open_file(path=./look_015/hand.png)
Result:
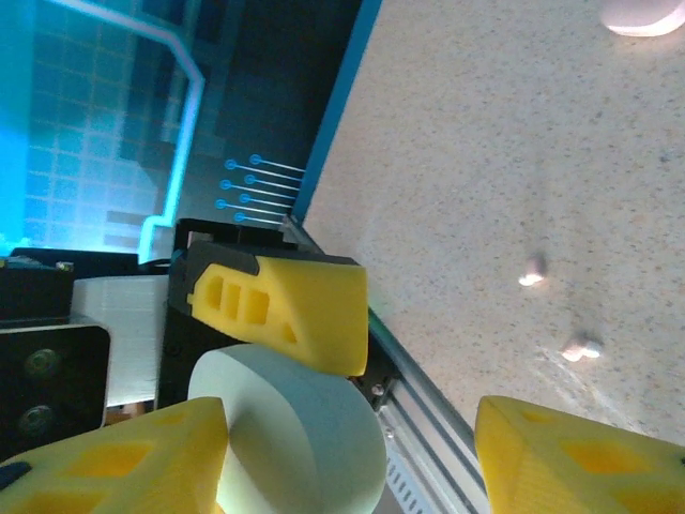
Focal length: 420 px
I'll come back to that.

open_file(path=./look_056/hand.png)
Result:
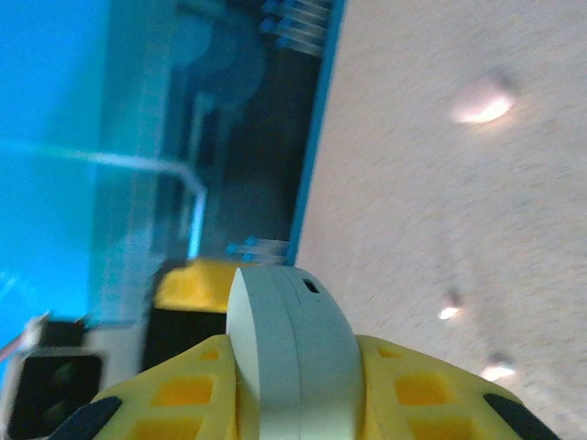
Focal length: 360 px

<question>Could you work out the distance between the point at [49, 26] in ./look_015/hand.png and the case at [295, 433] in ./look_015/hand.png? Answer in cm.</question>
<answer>65.2 centimeters.</answer>
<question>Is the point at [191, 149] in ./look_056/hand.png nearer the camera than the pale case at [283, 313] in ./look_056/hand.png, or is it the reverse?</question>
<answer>The pale case at [283, 313] in ./look_056/hand.png.</answer>
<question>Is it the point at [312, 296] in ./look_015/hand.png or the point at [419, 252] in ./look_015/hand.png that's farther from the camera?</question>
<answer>The point at [419, 252] in ./look_015/hand.png.</answer>
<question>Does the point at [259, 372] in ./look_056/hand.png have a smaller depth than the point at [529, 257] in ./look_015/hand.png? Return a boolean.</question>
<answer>True</answer>
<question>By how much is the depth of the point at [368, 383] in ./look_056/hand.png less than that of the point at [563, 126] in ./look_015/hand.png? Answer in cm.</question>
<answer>28.0 centimeters.</answer>
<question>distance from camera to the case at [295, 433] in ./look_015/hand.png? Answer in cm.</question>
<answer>8.5 centimeters.</answer>
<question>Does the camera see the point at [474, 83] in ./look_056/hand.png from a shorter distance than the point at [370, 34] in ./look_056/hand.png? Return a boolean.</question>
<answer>True</answer>
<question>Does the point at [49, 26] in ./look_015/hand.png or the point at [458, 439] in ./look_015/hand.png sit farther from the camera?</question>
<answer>The point at [49, 26] in ./look_015/hand.png.</answer>
